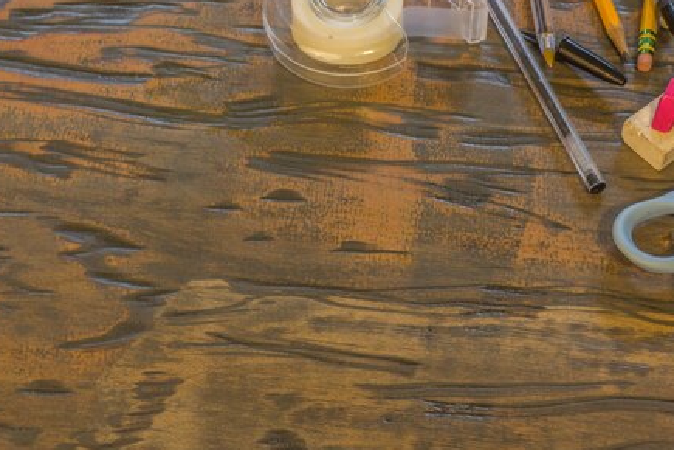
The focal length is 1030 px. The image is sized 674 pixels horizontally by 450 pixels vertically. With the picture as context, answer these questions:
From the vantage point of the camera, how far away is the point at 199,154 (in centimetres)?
65

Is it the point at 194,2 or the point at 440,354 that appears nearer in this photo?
the point at 440,354

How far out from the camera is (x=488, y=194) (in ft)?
2.05

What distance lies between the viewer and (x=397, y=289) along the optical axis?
60 cm

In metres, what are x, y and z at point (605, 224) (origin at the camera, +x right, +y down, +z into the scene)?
(0.16, 0.00, 0.61)

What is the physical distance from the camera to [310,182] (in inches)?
25.0

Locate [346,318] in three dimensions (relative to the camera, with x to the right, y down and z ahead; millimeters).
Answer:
(5, 54, 589)

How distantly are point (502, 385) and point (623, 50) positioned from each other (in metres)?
0.25

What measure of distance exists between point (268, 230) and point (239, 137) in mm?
70

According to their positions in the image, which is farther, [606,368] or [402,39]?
[402,39]

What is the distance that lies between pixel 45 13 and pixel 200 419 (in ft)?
1.03

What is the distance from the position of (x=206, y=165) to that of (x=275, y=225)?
6 centimetres

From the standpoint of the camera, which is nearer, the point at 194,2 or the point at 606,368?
the point at 606,368

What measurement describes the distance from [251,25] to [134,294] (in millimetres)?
206

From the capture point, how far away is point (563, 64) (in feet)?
2.19

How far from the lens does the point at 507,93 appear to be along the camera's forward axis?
66 cm

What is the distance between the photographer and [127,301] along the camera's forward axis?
601 millimetres

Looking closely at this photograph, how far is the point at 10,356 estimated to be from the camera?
0.59 m

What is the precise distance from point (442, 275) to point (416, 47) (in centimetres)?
17

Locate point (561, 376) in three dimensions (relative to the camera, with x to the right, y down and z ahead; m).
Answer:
(0.12, 0.08, 0.57)

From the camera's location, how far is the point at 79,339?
1.94 ft
